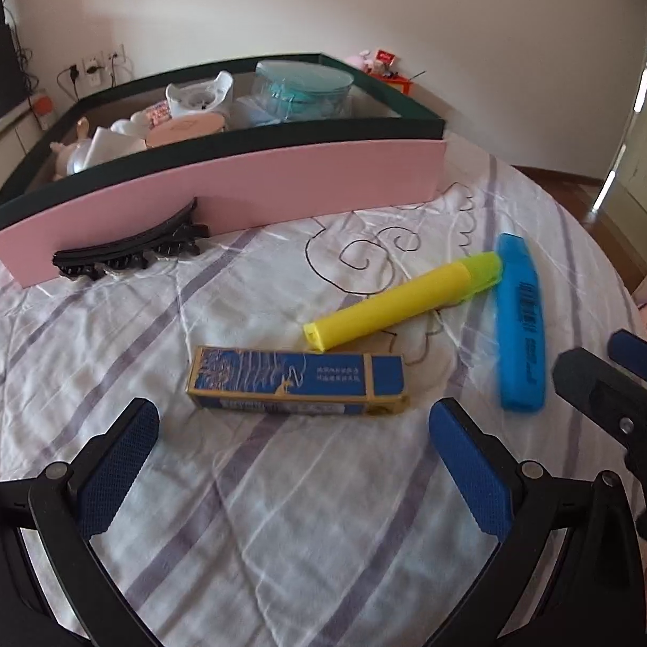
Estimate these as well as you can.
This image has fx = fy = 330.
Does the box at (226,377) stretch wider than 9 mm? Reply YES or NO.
YES

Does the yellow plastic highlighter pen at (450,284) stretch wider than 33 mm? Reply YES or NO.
NO

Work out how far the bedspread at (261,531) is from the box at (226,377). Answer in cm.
Around 5.6 cm, point to point.

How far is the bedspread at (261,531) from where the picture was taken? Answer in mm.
Close to 89 mm.

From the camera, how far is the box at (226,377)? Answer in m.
About 0.113 m.

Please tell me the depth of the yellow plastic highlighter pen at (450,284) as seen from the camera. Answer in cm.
The depth is 13.0 cm.

